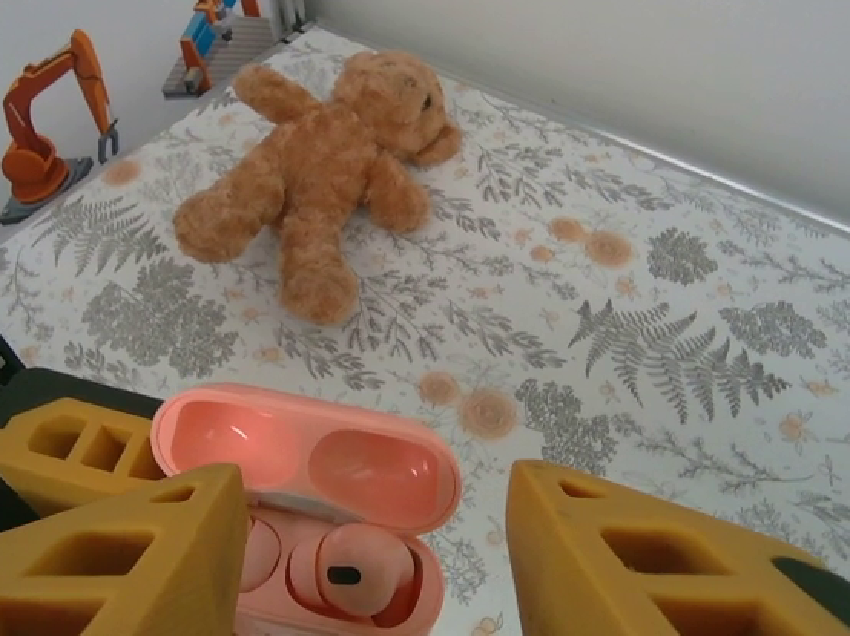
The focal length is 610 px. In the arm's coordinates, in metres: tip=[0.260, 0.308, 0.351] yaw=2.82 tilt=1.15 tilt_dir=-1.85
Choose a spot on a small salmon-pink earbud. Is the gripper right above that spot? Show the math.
Small salmon-pink earbud: pixel (356, 572)
Going straight down, the gripper lands at: (387, 533)
Offset right in the image ≈ -0.006 m
Offset up in the image ≈ -0.006 m
Image right, in the arm's axes = (cos(yaw), sin(yaw)) = (cos(2.82), sin(2.82)) = (-0.949, 0.316)
Image up, in the arm's axes = (-sin(yaw), cos(yaw)) = (-0.316, -0.949)
Move = offset right × image right + offset up × image up = -0.006 × (-0.949, 0.316) + (-0.006) × (-0.316, -0.949) = (0.008, 0.004) m
Goal = tip + move = (0.260, 0.308) + (0.008, 0.004) = (0.268, 0.312) m
Distance to move = √(0.008² + 0.004²) = 0.009 m
Lined up (within 0.02 m)? 0.009 < 0.02, so yes
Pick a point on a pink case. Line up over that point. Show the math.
Pink case: pixel (326, 465)
Going straight down, the gripper lands at: (387, 533)
Offset right in the image ≈ -0.011 m
Offset up in the image ≈ 0.012 m
Image right, in the arm's axes = (cos(yaw), sin(yaw)) = (cos(2.82), sin(2.82)) = (-0.949, 0.316)
Image up, in the arm's axes = (-sin(yaw), cos(yaw)) = (-0.316, -0.949)
Move = offset right × image right + offset up × image up = -0.011 × (-0.949, 0.316) + 0.012 × (-0.316, -0.949) = (0.007, -0.015) m
Goal = tip + move = (0.260, 0.308) + (0.007, -0.015) = (0.267, 0.293) m
Distance to move = √(0.007² + (-0.015)²) = 0.017 m
Lined up already (within 0.02 m)? 0.017 < 0.02, so yes
